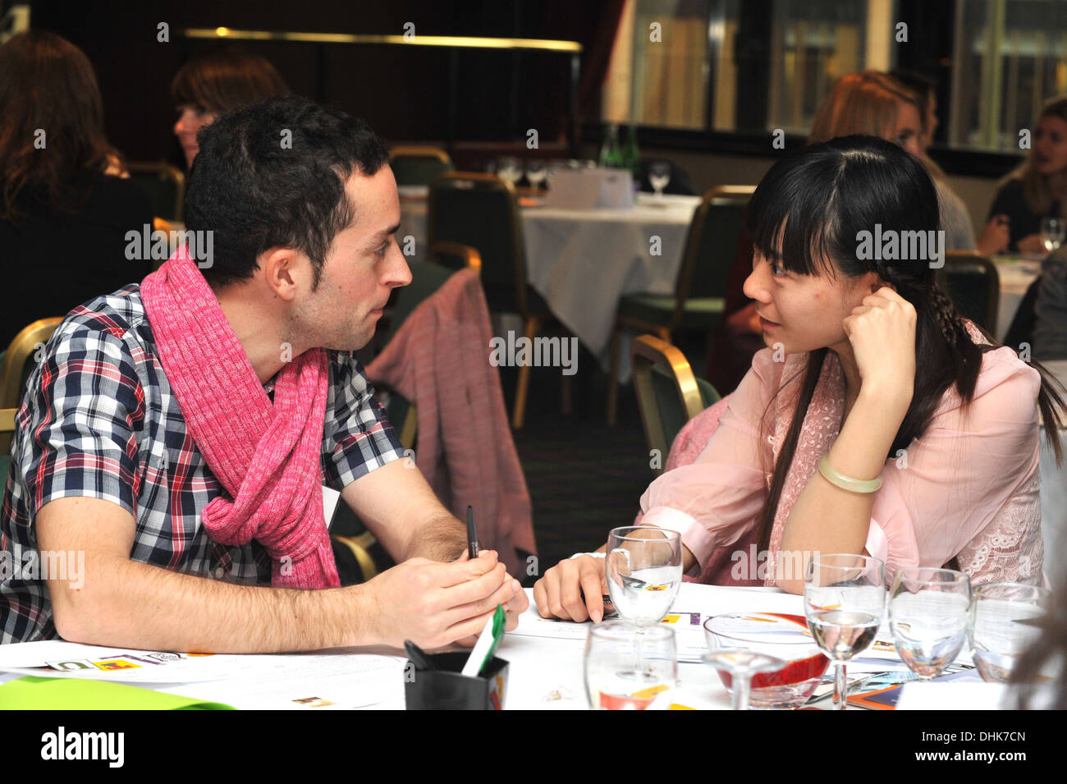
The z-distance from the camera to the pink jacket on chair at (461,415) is 2.90 metres.
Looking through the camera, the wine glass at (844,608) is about 1.61 metres away.
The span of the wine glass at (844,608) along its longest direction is 0.13 metres.
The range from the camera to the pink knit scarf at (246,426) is 1.96 metres.
